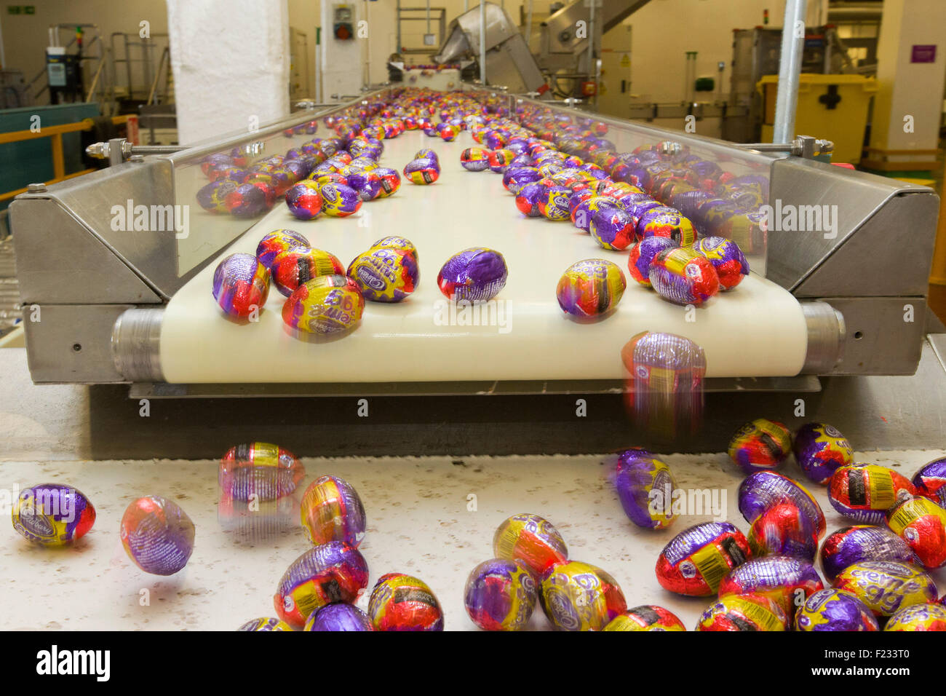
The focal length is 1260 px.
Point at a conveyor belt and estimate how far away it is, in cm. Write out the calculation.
Location: (468, 349)
Edges: (175, 298), (800, 307)
Span in the image = √((800 − 175)² + (307 − 298)²) = 625 px
True span ≈ 43.2 cm
Distance from the camera = focal length × true span / span in the image = 1260 × 43.2 / 625 = 87.1 cm
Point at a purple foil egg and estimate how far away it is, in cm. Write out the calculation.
Location: (861, 548)
Edges: (820, 554), (905, 542)
Span in the image = √((905 − 820)² + (554 − 542)²) = 86 px
True span ≈ 5.0 cm
Distance from the camera = focal length × true span / span in the image = 1260 × 5.0 / 86 = 73.3 cm
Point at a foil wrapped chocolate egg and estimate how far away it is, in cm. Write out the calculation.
Location: (774, 580)
Edges: (722, 579), (823, 583)
Span in the image = √((823 − 722)² + (583 − 579)²) = 101 px
True span ≈ 5.6 cm
Distance from the camera = focal length × true span / span in the image = 1260 × 5.6 / 101 = 69.9 cm
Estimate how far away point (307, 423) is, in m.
0.935
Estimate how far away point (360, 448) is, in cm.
93.5
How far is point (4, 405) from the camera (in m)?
0.968
